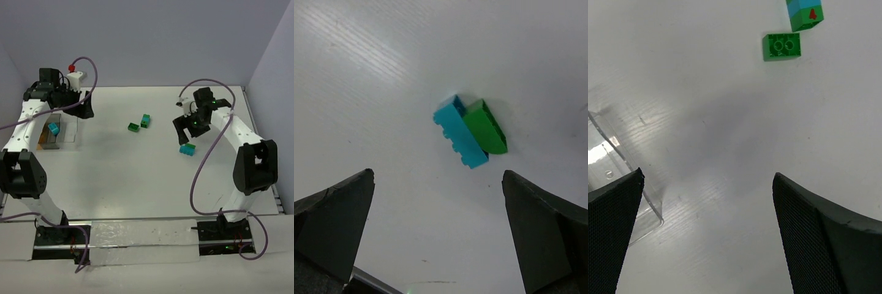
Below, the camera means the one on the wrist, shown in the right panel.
I need to know whether the teal-and-green brick at (x=805, y=13) is less than 50 cm from the hand's fingertips.

yes

How far away along the pointing direction is the green brick at (x=782, y=46) from the gripper fingertips? Roughly is fine.

23 cm

how far sideways is the green brick at (x=782, y=46) from the tool tip
Roughly is fine.

9 cm right

